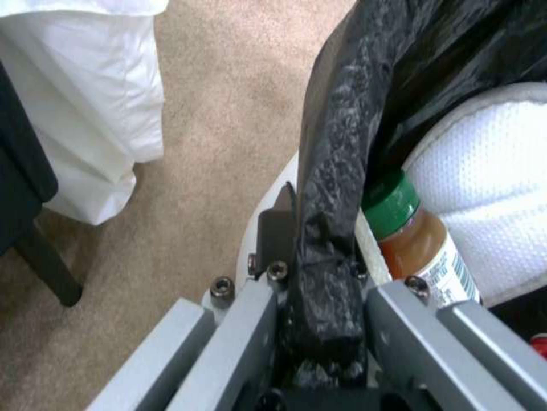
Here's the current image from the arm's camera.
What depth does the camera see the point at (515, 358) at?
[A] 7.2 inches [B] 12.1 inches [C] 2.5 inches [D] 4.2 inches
C
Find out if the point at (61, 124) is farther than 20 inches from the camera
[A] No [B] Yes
A
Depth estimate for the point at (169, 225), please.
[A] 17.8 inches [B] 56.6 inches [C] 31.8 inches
A
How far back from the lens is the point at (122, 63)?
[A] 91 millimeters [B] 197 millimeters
B
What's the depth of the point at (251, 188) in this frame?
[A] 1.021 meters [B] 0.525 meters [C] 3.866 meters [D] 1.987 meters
B
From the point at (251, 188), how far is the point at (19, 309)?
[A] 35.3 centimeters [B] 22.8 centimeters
A
